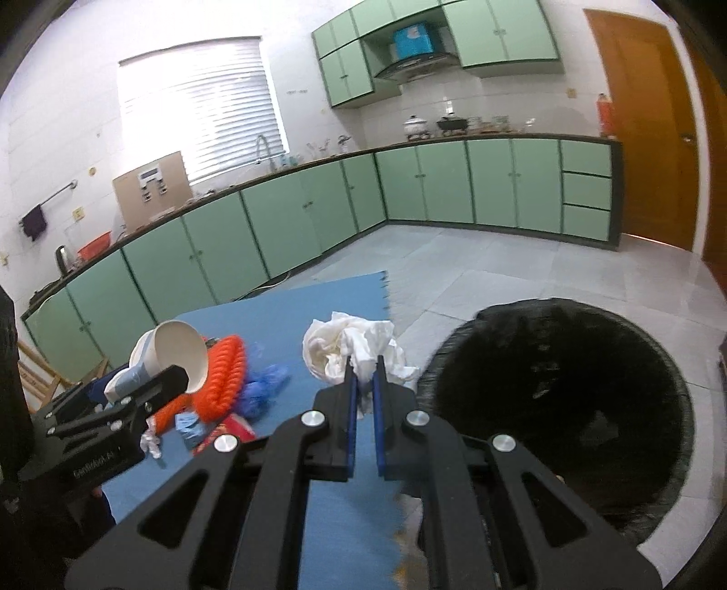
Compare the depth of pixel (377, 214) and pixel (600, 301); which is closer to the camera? pixel (600, 301)
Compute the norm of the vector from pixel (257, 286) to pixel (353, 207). 1.07 metres
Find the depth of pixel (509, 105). 1.69 metres
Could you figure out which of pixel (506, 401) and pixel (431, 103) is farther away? pixel (431, 103)
